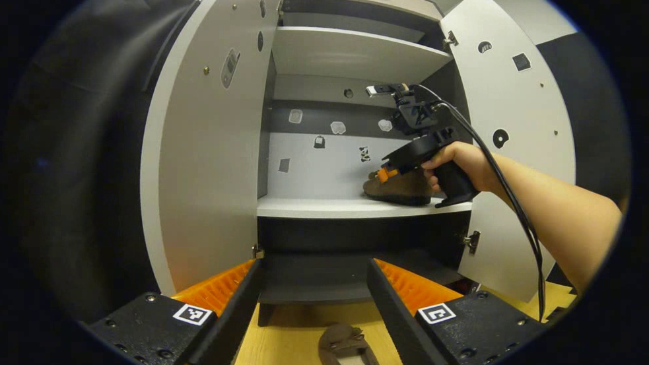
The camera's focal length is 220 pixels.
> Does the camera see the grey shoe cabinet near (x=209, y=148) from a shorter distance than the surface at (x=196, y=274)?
nope
